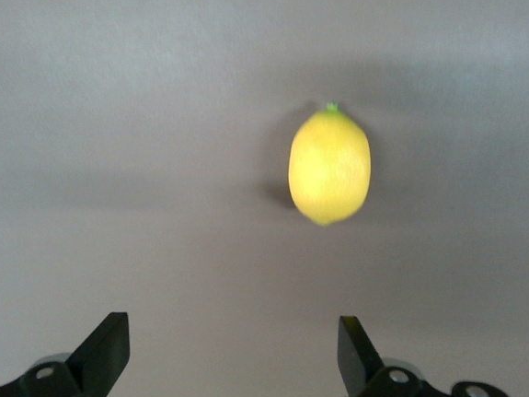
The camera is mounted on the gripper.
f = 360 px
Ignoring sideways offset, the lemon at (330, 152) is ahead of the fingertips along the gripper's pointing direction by 101 millimeters.
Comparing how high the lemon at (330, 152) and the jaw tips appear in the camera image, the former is higher.
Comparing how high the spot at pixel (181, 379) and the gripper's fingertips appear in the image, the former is lower.
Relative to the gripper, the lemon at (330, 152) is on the right.
